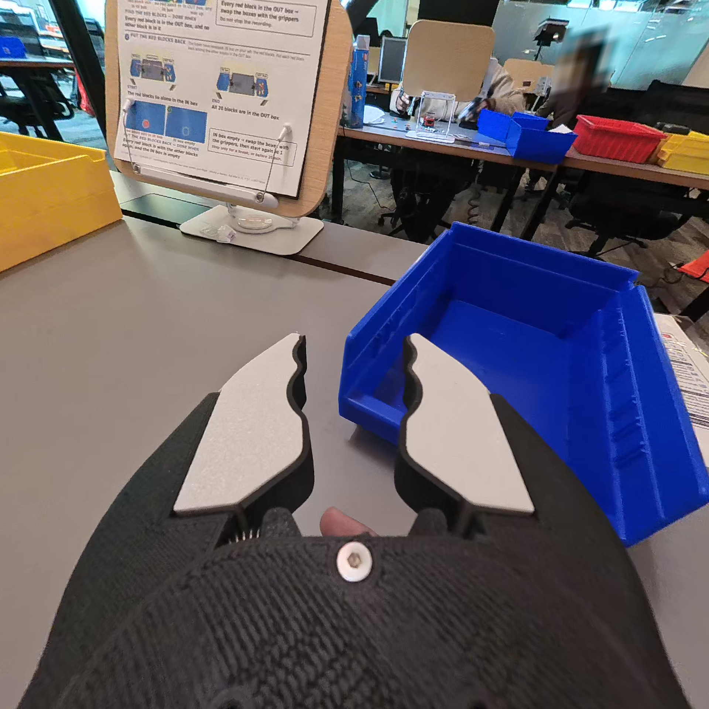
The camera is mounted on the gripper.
Query: Which one is closer up, the blue box at 575,383 or point 130,150?
Result: the blue box at 575,383
Query: Which one is closer up, point 661,461 or the grey worktop at 153,345?
Result: point 661,461
Query: Which one is closer up, point 259,307 or point 629,374?
Result: point 629,374
Query: Which one is closer up, point 328,291 or point 256,389?
Result: point 256,389
